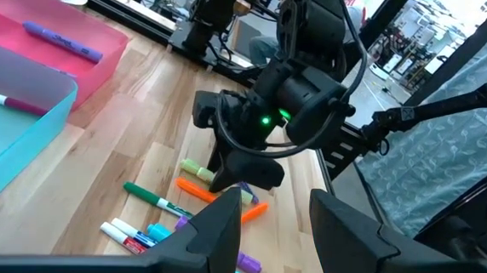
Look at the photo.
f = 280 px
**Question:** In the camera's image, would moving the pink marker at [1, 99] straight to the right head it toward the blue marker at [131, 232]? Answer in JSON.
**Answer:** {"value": "yes"}

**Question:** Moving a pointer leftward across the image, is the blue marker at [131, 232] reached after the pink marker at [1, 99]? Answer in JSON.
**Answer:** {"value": "no"}

